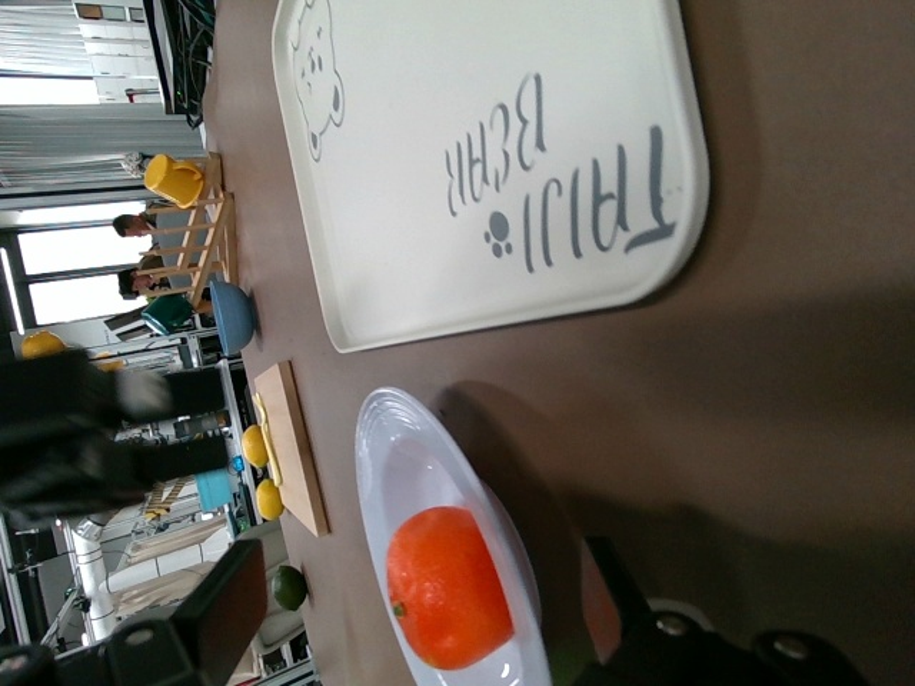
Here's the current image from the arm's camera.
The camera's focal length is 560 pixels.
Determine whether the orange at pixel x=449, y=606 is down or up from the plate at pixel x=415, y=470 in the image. down
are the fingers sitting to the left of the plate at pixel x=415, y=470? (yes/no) no
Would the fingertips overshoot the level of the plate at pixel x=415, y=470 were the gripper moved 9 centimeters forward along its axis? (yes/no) no
